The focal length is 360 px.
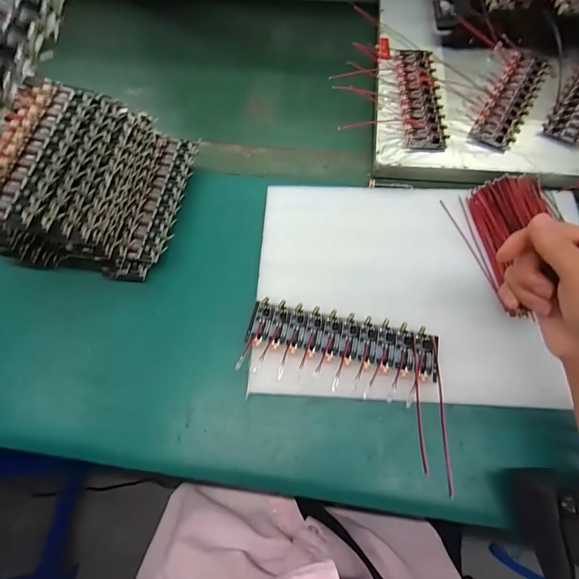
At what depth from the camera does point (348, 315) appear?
12.84 inches

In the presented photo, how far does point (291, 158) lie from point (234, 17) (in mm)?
338

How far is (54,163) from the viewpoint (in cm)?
32.8

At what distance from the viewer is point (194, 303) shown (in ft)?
1.196

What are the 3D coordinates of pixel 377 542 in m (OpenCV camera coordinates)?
(0.097, 0.280, 0.400)

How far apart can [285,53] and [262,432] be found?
516 millimetres

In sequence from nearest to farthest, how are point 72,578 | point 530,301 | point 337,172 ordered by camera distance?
point 530,301, point 337,172, point 72,578

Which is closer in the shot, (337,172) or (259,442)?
(259,442)

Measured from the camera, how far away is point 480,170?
14.91 inches

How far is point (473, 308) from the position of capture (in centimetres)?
33.7

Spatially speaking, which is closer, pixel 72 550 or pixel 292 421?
pixel 292 421

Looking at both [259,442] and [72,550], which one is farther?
[72,550]

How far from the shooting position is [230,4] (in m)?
0.590

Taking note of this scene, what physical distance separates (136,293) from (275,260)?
0.482 ft

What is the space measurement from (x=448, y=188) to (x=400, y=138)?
0.078 metres

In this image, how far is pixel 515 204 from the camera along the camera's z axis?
36.1 centimetres

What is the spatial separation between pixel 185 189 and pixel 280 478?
11.76 inches

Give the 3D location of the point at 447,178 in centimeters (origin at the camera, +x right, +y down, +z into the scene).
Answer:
(16.8, -11.8, 38.4)

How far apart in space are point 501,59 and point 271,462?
0.532m

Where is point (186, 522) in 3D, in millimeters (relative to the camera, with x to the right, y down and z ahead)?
(-109, 246, 381)

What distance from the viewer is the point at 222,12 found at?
1.941 feet

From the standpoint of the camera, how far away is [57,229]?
1.033ft

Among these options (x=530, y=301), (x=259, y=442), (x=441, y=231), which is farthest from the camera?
(x=441, y=231)
